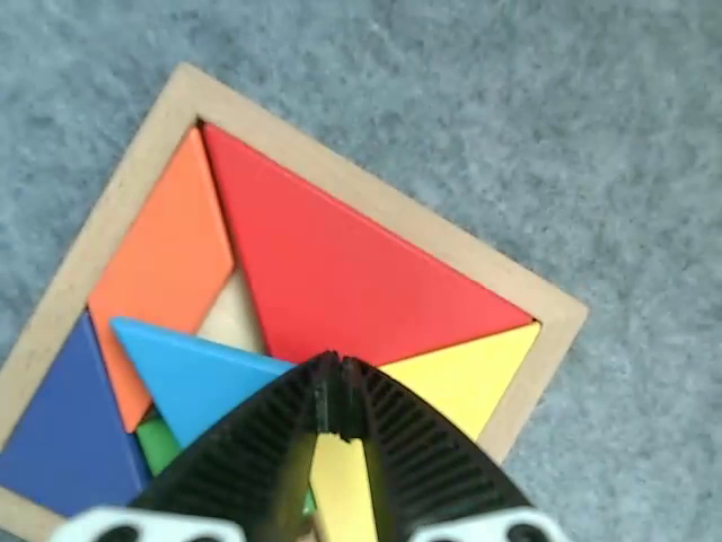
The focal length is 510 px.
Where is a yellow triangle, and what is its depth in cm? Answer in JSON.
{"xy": [463, 378], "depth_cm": 13.3}
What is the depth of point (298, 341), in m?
0.128
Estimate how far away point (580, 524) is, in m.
0.149
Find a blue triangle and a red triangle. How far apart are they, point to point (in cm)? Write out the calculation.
Blue triangle: at (71, 460), depth ≈ 12.4 cm
Red triangle: at (336, 282), depth ≈ 12.8 cm
Offset in the image plane ≈ 7.7 cm
Depth offset = 12.8 − 12.4 = 0.4 cm
Distance = √(offset in the image plane² + depth offset²) = √(7.7² + 0.4²) = 7.7 cm
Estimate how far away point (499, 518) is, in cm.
7.7
